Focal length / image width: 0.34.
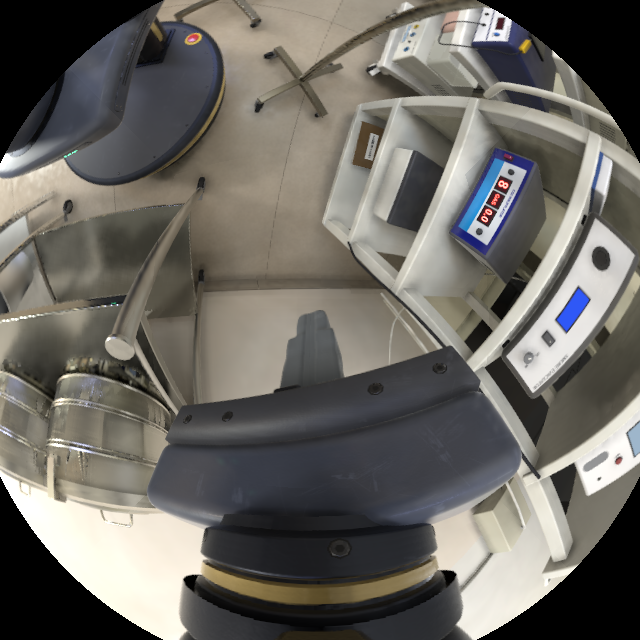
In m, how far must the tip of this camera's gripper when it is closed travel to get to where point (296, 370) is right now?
0.06

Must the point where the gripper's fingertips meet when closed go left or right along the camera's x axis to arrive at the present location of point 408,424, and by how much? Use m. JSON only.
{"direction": "right", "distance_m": 0.025}

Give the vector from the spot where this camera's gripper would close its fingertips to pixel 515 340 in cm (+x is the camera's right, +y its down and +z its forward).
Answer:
(37.0, 3.5, 12.7)

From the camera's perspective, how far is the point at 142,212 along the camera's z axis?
1.386 feet

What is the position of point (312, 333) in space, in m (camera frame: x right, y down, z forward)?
(-0.004, 0.008, 0.125)

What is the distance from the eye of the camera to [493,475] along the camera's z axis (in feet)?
0.08

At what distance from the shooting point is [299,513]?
0.105 ft

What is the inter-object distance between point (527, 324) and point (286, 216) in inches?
38.49

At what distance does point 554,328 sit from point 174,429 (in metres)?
0.48

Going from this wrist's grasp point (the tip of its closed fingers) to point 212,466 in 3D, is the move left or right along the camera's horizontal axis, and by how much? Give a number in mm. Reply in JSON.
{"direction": "left", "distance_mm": 27}

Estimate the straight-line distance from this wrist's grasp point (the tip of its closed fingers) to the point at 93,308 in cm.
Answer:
27.3

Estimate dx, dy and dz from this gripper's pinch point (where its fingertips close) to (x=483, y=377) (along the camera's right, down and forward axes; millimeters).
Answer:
(346, 117, 191)

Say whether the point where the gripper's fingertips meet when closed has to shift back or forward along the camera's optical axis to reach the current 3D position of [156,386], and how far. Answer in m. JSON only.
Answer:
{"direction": "forward", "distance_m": 0.070}

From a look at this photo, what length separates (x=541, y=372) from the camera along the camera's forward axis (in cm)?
22.7

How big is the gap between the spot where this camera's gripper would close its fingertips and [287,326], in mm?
765

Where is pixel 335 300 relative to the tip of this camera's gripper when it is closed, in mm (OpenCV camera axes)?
(87, -107, 988)

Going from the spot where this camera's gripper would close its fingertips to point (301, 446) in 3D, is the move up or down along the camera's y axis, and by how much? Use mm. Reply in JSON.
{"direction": "down", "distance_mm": 29}

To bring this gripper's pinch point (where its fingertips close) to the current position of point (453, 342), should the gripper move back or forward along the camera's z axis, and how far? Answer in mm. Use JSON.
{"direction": "forward", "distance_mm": 253}

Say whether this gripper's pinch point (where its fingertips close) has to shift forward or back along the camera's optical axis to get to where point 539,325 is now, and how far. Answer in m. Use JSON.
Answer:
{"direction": "forward", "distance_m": 0.079}

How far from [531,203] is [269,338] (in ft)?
3.16
